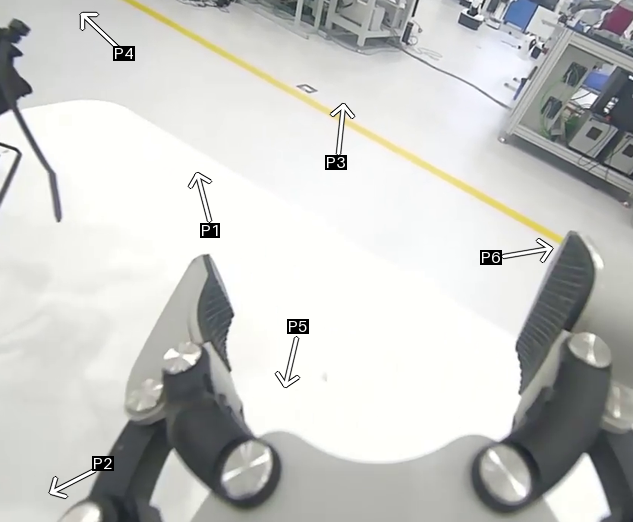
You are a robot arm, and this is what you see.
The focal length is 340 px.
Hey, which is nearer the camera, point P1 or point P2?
point P2
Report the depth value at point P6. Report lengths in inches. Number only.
69.3
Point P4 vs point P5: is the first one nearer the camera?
no
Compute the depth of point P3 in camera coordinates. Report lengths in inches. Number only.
96.0
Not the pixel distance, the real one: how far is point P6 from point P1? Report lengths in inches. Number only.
78.2
